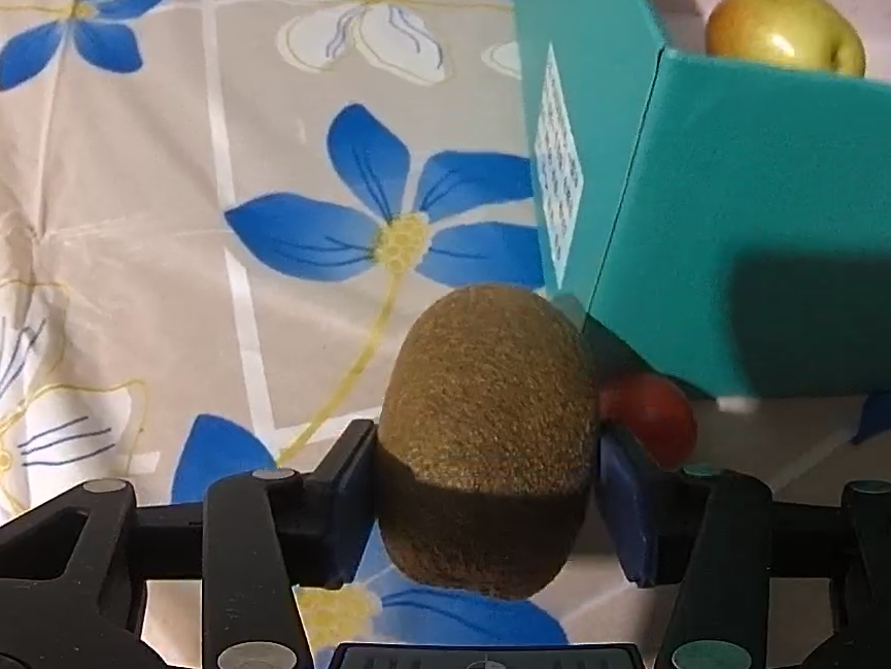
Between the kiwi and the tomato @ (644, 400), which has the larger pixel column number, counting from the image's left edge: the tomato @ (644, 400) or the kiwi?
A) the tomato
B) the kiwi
A
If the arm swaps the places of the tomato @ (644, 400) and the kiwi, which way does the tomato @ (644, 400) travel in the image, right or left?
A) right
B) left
B
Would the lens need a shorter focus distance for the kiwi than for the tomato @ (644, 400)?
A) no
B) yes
B
